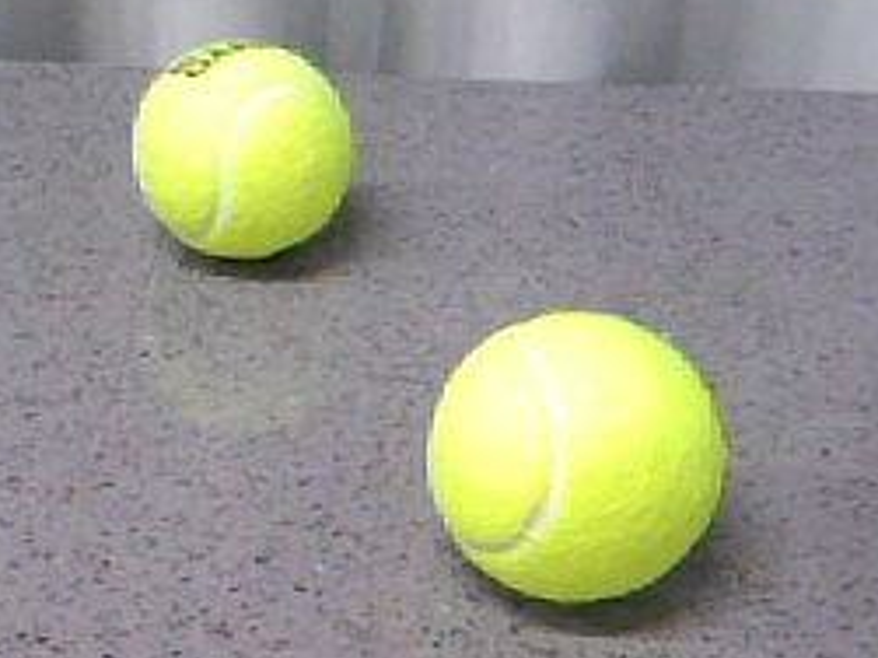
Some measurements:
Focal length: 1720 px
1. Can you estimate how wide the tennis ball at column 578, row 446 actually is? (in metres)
0.066 m
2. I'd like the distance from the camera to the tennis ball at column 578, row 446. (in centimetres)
36.8 cm
